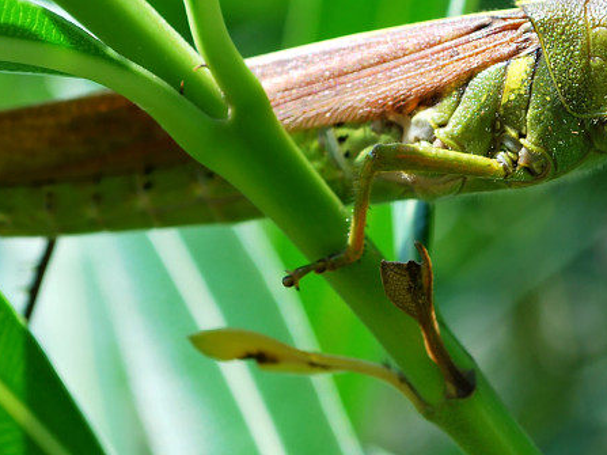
From the camera's point of view, is the spot at x=496, y=72 more than 9 cm away? Write 1 for yes and 0 for no. -> 1
How far is the curled leaf seen at x=292, y=359 located from the spot at x=124, y=120, in cm? -> 4.5
Estimate depth: the spot at x=219, y=280. (Unit: cm) -> 14.7
I'm trying to tell which is farther from the camera, the curled leaf seen at x=292, y=359 or the spot at x=124, y=120. -> spot at x=124, y=120
In this picture, how far from the camera is the spot at x=7, y=342, in cm? -> 10.9
What distance is there between the spot at x=7, y=342 and the spot at x=219, y=280, in cm? -> 3.9
